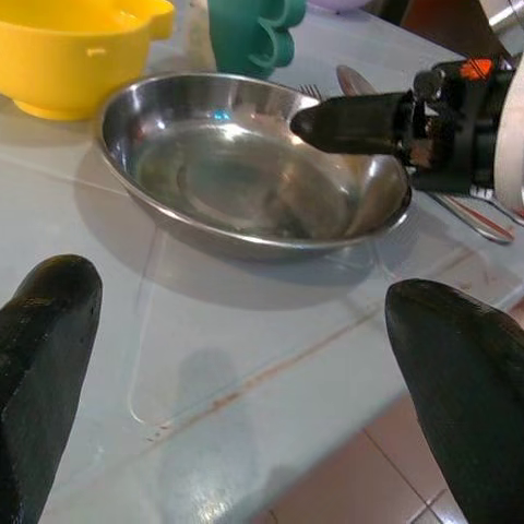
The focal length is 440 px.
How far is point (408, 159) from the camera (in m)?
0.212
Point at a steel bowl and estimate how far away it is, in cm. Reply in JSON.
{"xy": [201, 146], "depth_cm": 26.9}
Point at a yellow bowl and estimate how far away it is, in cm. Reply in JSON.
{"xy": [55, 55], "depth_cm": 22.1}
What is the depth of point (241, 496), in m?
0.139
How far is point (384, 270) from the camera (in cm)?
22.5
